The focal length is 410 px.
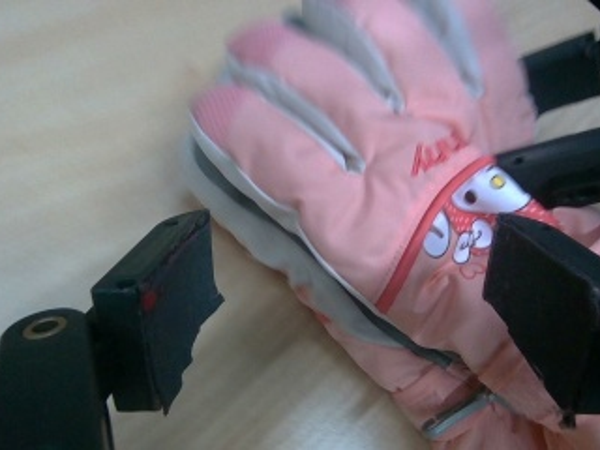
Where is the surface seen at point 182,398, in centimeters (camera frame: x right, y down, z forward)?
(-4.1, 6.0, 14.2)

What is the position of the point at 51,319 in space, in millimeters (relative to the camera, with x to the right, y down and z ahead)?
(-42, 16, 70)

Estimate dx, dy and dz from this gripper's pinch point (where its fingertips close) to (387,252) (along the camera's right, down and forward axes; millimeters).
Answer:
(7, -1, -19)

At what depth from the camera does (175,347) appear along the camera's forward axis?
76mm

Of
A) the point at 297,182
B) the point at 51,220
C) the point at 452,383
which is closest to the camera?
the point at 297,182

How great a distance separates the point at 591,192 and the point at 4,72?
0.226 meters

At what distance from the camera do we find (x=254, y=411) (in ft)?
0.477

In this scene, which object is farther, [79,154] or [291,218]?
[79,154]

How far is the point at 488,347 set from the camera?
9.4 centimetres

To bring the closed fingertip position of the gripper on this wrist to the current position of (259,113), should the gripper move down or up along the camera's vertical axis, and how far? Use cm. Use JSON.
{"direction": "up", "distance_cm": 3.7}

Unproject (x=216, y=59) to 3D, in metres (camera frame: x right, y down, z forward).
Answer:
(-0.042, -0.085, 0.209)

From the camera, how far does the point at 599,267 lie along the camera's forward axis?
0.218 ft

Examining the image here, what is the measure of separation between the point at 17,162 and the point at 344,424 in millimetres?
163

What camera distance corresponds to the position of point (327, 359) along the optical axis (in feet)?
0.519

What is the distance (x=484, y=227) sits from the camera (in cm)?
10.1

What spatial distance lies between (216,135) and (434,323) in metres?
0.074

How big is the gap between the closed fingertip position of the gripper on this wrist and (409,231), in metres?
0.023

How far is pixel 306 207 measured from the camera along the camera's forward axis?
0.316 ft

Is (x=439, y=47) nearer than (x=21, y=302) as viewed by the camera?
Yes

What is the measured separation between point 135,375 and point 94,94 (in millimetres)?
158

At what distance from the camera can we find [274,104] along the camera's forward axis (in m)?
0.109

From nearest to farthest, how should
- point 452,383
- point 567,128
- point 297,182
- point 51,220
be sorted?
1. point 297,182
2. point 452,383
3. point 51,220
4. point 567,128

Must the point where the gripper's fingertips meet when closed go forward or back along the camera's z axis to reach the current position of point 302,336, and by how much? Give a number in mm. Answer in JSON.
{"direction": "forward", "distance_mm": 47}

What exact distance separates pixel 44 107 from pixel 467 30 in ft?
0.557

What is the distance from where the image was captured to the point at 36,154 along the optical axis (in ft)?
0.550

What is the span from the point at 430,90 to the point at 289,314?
9.8 centimetres

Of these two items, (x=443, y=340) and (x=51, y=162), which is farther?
(x=51, y=162)
